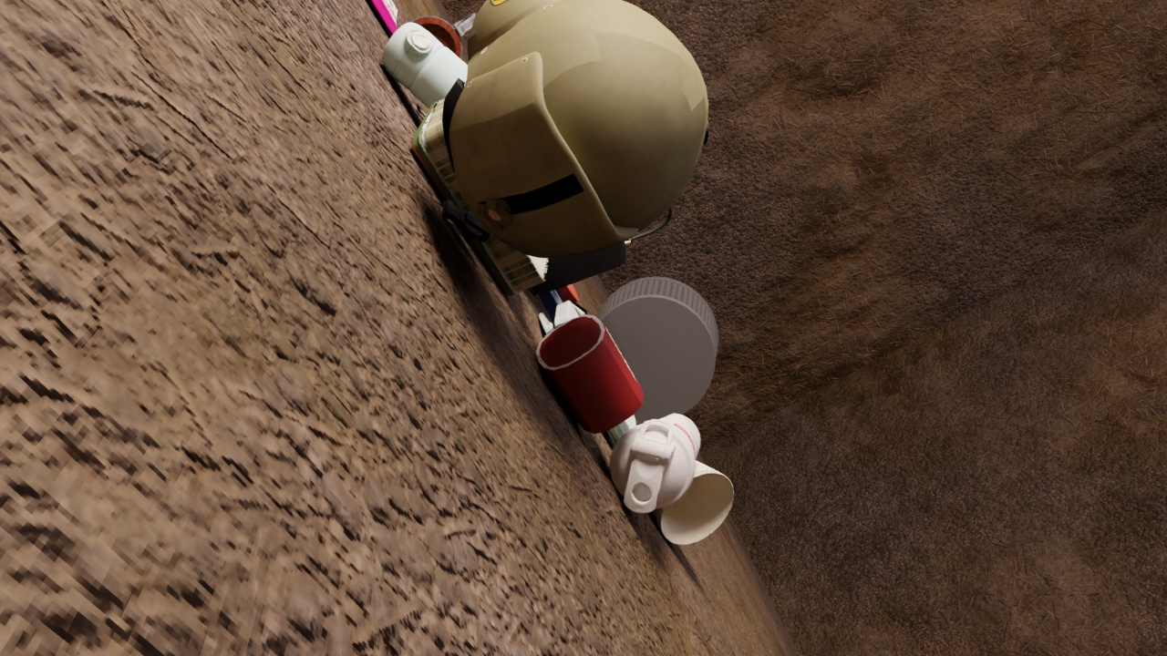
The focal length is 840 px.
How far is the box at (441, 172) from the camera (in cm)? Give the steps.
Opposite edges: (423, 119), (532, 287)
True size across the view ~ 21.6 cm
Apparent size = sqrt((532 - 423)**2 + (287 - 119)**2) = 200 px
Distance = focal length * true size / apparent size = 840 * 21.6 / 200 = 90.7 cm
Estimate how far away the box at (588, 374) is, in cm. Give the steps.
Opposite edges: (556, 305), (634, 427)
True size across the view ~ 18.3 cm
Apparent size = sqrt((634 - 556)**2 + (427 - 305)**2) = 145 px
Distance = focal length * true size / apparent size = 840 * 18.3 / 145 = 106.0 cm
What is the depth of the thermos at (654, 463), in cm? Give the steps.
Opposite edges: (651, 419), (651, 512)
True size across the view ~ 11.2 cm
Apparent size = 512 - 419 = 93 px
Distance = focal length * true size / apparent size = 840 * 11.2 / 93 = 101.2 cm
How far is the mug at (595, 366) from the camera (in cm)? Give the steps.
Opposite edges: (559, 326), (619, 425)
True size across the view ~ 12.7 cm
Apparent size = sqrt((619 - 559)**2 + (425 - 326)**2) = 116 px
Distance = focal length * true size / apparent size = 840 * 12.7 / 116 = 92.0 cm
